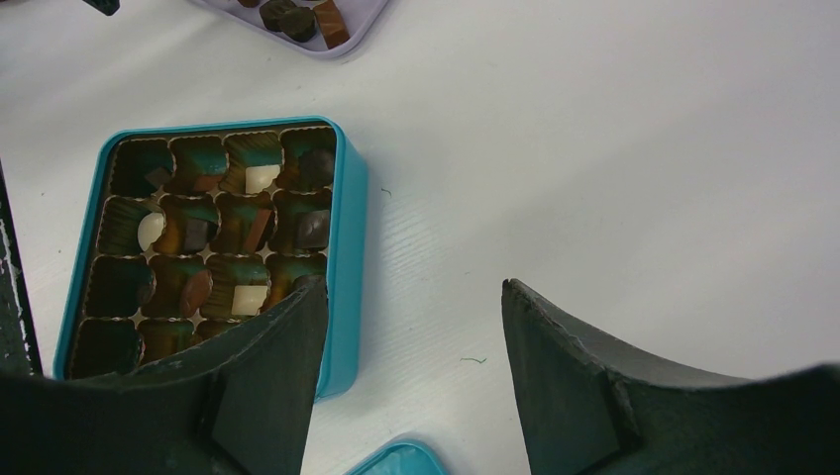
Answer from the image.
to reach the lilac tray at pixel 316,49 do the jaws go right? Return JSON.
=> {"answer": false}
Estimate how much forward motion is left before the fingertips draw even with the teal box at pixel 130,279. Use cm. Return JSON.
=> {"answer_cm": 8.5}
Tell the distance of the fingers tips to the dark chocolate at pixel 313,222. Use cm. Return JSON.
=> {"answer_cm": 15.7}
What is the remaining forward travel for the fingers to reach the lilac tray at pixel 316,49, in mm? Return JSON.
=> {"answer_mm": 270}
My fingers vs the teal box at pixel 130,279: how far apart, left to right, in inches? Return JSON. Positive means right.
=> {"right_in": -7.9}
